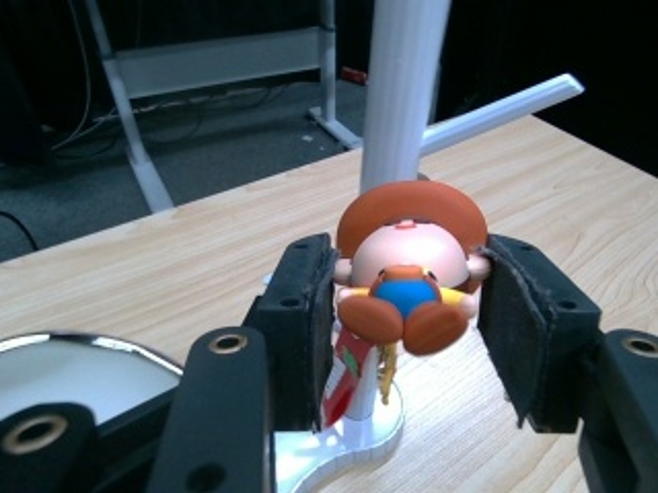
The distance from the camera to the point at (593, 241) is 39 cm.
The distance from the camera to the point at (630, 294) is 35 cm.
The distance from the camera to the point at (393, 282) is 9 cm.
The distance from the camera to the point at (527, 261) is 9 cm.
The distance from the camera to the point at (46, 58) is 166 cm.
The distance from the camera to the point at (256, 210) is 43 cm.
